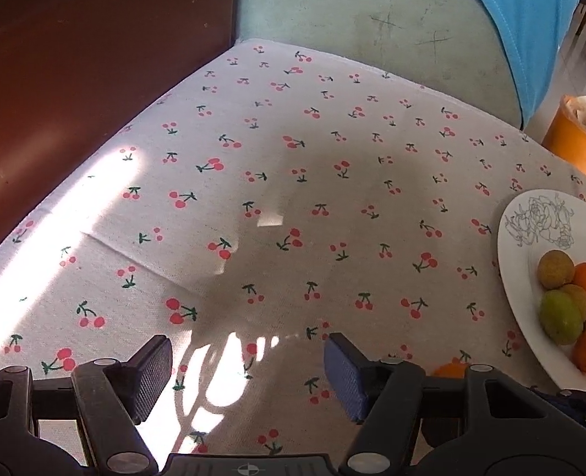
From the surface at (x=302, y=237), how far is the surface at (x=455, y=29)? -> ~25.1 cm
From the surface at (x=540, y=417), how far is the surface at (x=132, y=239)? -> ~21.6 cm
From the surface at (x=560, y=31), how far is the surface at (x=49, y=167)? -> ~44.0 cm
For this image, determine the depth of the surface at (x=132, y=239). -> ~22.5 cm
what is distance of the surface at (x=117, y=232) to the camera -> ~22.5 cm
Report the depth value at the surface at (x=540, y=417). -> ~7.1 cm
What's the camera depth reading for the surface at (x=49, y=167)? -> ~22.8 cm
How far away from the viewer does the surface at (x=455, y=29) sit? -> ~32.4 cm
